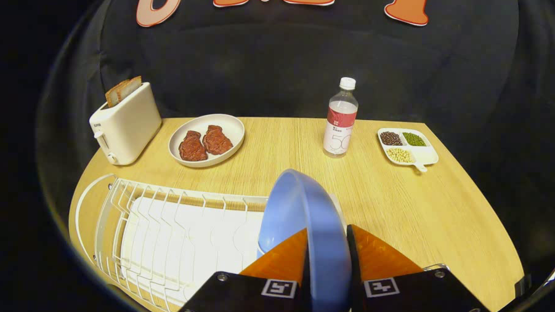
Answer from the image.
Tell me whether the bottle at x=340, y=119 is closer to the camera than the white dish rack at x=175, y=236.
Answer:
No.
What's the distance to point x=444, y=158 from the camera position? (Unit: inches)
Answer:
Estimated at 16 inches.
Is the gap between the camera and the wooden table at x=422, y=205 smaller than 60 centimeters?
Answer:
Yes.
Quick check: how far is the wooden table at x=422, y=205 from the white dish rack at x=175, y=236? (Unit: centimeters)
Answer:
roughly 46 centimeters
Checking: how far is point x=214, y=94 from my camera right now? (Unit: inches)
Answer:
Around 24 inches.
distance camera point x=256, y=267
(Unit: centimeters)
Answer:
I'd say 9 centimeters.
